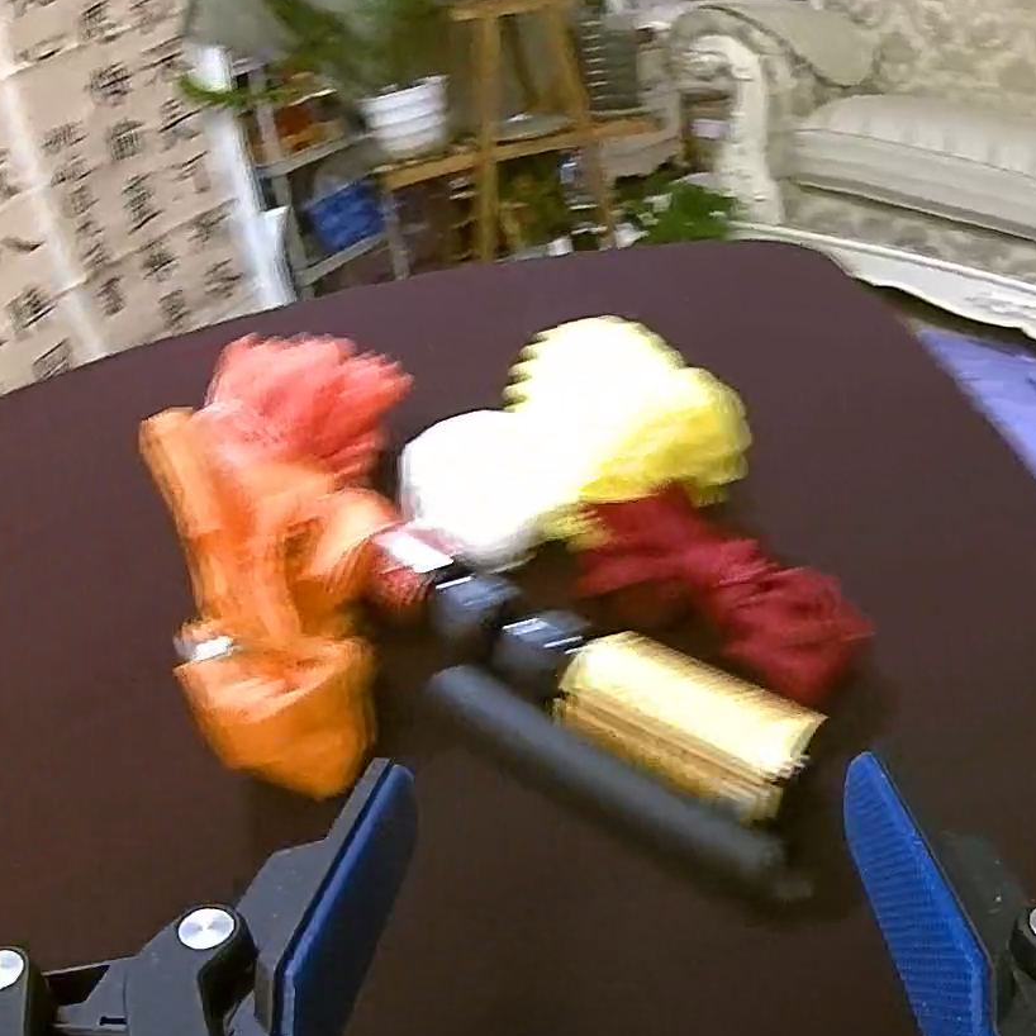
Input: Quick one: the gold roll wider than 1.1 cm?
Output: Yes.
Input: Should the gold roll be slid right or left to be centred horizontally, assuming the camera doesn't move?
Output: Left.
